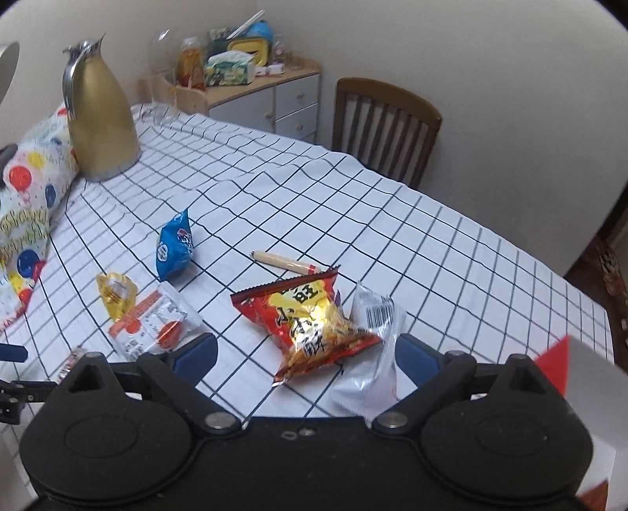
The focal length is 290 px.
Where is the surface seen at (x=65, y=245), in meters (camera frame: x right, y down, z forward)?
(-0.389, -0.036, 0.348)

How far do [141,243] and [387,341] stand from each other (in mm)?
337

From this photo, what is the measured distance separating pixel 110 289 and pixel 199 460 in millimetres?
291

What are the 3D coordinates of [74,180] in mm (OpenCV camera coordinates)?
(-502, -189, 458)

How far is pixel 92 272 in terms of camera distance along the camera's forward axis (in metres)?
0.320

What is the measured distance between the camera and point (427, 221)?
0.423m

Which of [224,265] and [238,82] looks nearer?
[224,265]

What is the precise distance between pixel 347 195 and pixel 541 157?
881 mm

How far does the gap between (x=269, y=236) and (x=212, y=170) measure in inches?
8.12

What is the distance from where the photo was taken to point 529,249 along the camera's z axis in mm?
987

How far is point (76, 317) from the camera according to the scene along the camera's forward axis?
0.899 ft

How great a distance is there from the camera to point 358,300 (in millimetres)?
283

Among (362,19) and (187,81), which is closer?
(187,81)

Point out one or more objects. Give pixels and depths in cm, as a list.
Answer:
- red chip bag (309, 322): 23.5 cm
- cluttered cabinet (251, 86): 77.8 cm
- wooden chair (385, 125): 102.1 cm
- gold thermos jug (98, 114): 37.6 cm

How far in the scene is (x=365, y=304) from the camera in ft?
0.919

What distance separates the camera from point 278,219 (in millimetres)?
404

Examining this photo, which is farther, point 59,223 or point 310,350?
point 59,223

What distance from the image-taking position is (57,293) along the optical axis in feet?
0.958
